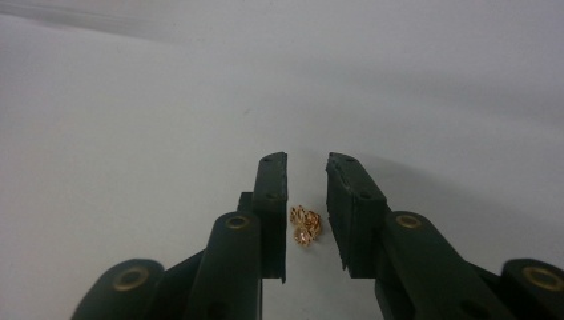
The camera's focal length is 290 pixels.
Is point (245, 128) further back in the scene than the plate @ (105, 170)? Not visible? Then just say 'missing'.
missing
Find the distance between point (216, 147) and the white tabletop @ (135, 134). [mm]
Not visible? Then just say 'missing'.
60 mm
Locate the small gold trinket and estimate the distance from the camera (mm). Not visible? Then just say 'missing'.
(306, 224), 126 mm
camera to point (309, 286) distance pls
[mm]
122 mm
